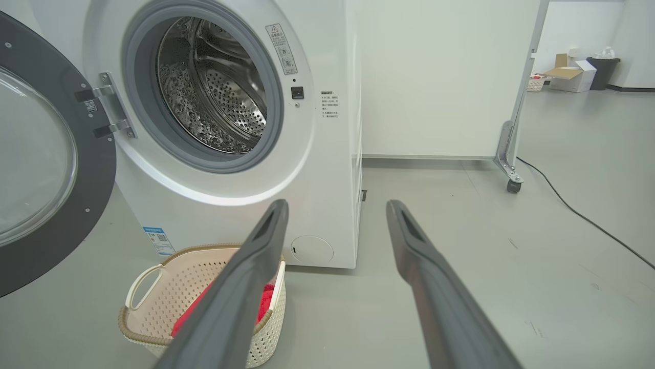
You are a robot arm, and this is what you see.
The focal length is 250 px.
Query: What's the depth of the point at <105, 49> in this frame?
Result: 43.6 cm
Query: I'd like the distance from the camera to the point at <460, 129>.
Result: 97.9 cm
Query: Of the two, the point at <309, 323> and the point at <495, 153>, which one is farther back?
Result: the point at <495, 153>
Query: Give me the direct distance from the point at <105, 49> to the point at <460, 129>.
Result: 107.4 cm
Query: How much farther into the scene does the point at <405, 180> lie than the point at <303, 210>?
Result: 49.9 cm
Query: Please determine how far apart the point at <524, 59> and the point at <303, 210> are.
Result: 89.5 cm
